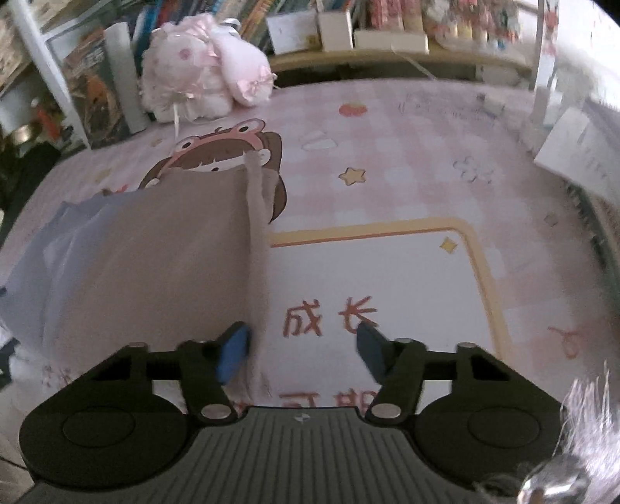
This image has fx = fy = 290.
Depth estimate for the surface at (483,98), please.
(A) 99 cm (B) 30 cm (C) 16 cm (D) 54 cm
(B) 30 cm
Which one is closer to the lens, the surface at (196,145) or the surface at (410,371), in this image?
(A) the surface at (196,145) (B) the surface at (410,371)
(B) the surface at (410,371)
From the camera, how far is the surface at (345,74)?
(A) 51 cm (B) 108 cm
(A) 51 cm
Along the viewing direction, how far away is the surface at (411,214)?
(A) 23 cm (B) 5 cm (C) 11 cm
(A) 23 cm
If I'm looking through this camera, how far away is the surface at (266,142)?
(A) 22 cm (B) 33 cm (C) 15 cm
(B) 33 cm
So how far away from us is the surface at (294,124) in this picture?
(A) 34 cm (B) 55 cm
(A) 34 cm
Give the 3D distance separating the surface at (411,214) and the surface at (294,124).
(A) 109 cm (B) 35 cm (C) 62 cm (D) 20 cm
(D) 20 cm
